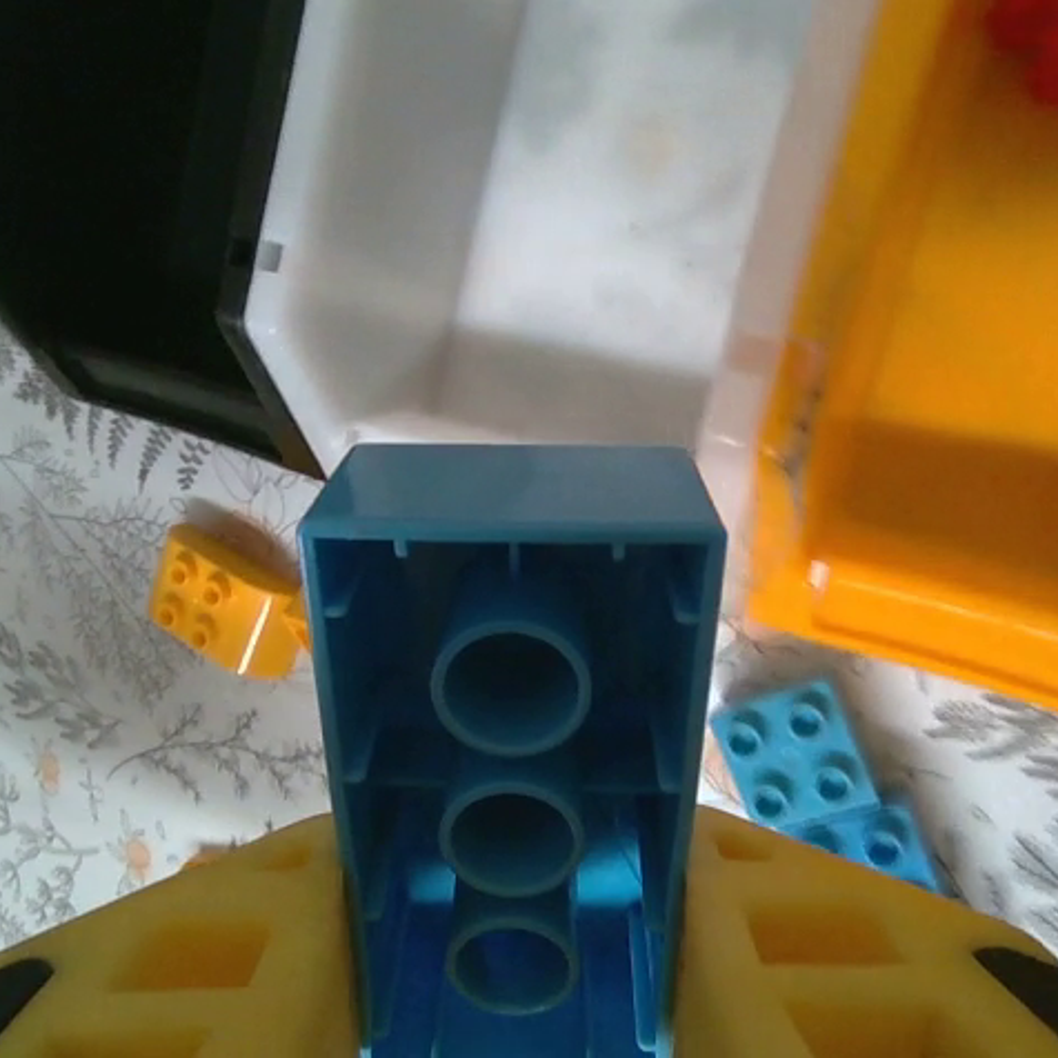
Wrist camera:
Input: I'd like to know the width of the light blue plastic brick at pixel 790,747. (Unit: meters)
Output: About 0.031 m, judging by the image.
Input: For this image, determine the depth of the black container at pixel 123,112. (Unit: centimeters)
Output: The depth is 28.7 cm.
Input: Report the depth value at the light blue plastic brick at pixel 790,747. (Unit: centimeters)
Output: Estimated at 21.2 cm.
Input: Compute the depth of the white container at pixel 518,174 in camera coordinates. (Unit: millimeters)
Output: Maybe 253 mm.
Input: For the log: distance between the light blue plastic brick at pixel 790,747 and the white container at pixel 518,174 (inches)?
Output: It's about 6.9 in.
